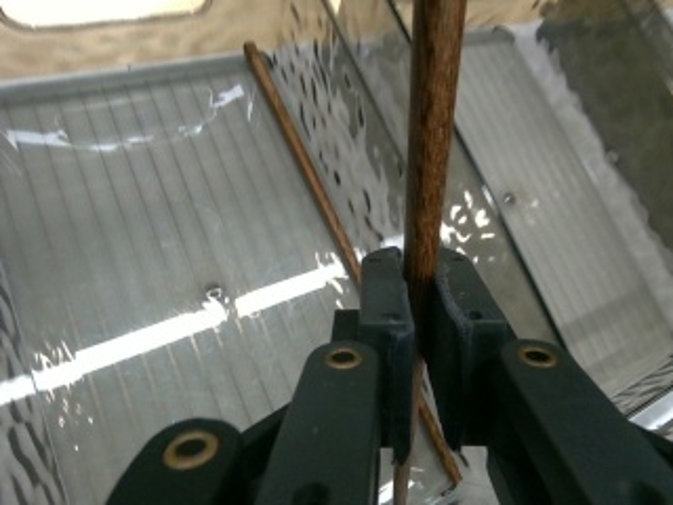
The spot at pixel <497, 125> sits 29.5 cm from the camera.
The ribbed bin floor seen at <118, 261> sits 21.1 cm from the camera.
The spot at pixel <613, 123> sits 28.7 cm from the camera.
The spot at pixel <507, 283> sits 17.8 cm from the camera.
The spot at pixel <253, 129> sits 25.0 cm from the camera.
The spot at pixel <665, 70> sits 25.3 cm from the camera.
